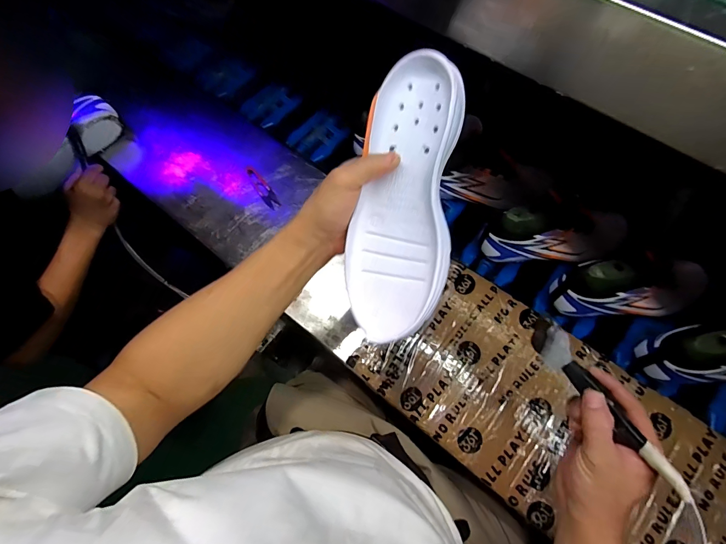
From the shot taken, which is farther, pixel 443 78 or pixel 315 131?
pixel 315 131

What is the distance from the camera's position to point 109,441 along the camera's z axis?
0.843 feet

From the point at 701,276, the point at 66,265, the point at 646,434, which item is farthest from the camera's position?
the point at 66,265

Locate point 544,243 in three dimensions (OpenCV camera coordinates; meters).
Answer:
(0.283, -0.045, 0.563)

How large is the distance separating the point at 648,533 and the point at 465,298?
355 mm

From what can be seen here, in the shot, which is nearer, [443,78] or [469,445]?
[443,78]

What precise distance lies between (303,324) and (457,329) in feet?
0.756

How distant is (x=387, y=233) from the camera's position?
354 millimetres

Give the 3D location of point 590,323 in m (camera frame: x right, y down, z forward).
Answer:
(0.358, 0.081, 0.569)

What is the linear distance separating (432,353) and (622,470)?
25.2 cm

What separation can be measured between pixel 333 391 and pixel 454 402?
20.5 cm

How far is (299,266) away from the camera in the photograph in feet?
1.188

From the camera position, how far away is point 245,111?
0.752 meters

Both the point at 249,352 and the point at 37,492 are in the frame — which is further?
the point at 249,352

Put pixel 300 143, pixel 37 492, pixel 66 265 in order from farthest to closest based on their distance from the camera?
pixel 300 143, pixel 66 265, pixel 37 492

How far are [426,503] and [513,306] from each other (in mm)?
303

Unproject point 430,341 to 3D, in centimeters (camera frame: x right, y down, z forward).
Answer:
(10.0, 10.3, 53.1)

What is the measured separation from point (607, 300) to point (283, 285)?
466mm

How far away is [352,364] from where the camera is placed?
1.725ft

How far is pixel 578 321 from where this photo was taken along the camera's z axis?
57.7 cm

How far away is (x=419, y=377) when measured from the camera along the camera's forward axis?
0.514m

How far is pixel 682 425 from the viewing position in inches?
18.69

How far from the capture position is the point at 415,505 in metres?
0.341
